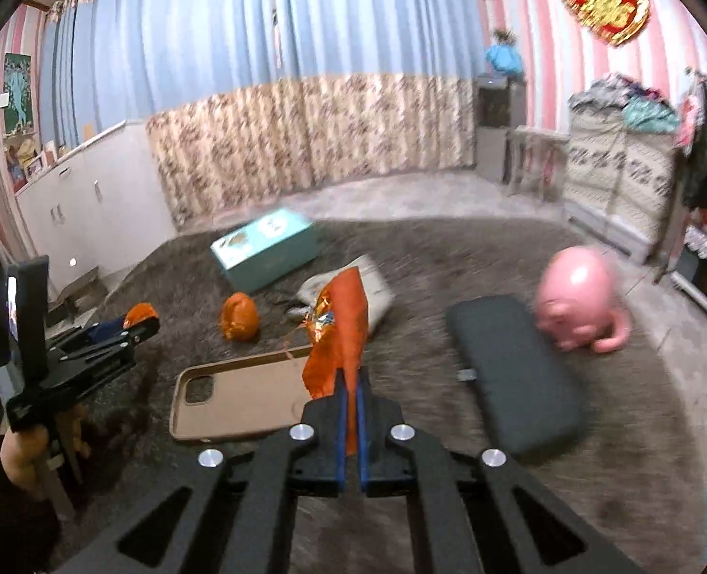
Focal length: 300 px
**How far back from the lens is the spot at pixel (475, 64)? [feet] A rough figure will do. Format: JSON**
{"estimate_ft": 7}

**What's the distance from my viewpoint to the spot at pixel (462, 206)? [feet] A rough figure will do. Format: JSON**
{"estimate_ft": 6}

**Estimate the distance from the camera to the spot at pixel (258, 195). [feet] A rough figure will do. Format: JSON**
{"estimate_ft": 7}

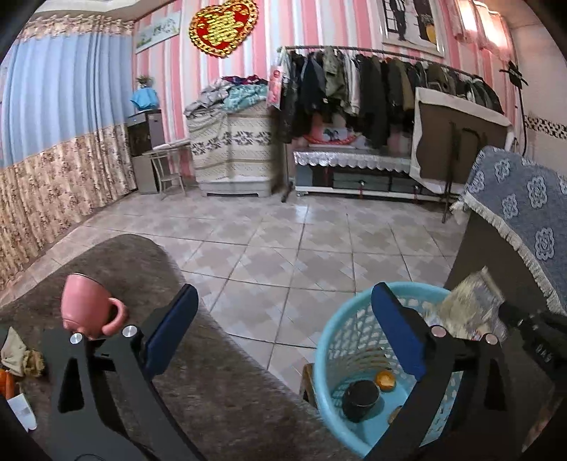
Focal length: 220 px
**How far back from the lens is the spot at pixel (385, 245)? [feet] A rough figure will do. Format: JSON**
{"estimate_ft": 4}

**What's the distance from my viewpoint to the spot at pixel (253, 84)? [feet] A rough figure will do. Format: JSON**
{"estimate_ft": 5}

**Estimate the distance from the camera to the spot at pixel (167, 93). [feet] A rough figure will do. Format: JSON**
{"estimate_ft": 7}

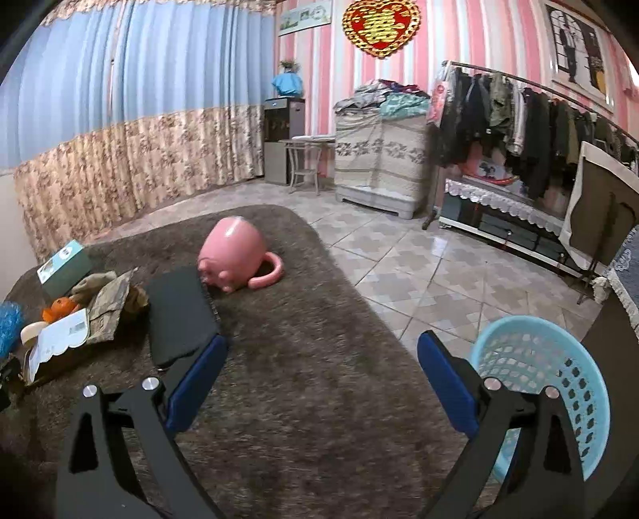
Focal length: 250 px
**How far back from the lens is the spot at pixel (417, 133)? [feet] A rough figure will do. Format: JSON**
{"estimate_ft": 5}

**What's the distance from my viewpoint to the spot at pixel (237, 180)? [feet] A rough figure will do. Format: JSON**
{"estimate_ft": 9}

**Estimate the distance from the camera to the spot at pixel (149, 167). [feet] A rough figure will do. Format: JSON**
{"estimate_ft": 6}

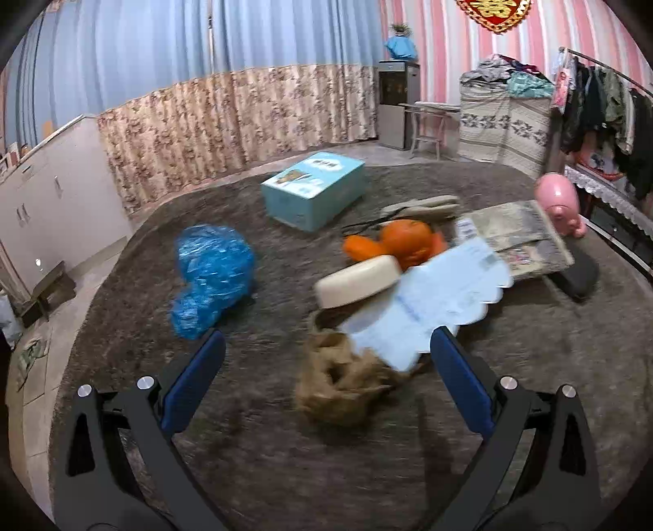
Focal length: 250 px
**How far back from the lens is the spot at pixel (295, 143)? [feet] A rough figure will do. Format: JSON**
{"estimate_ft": 8}

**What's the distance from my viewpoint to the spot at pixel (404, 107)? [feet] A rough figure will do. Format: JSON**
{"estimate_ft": 7}

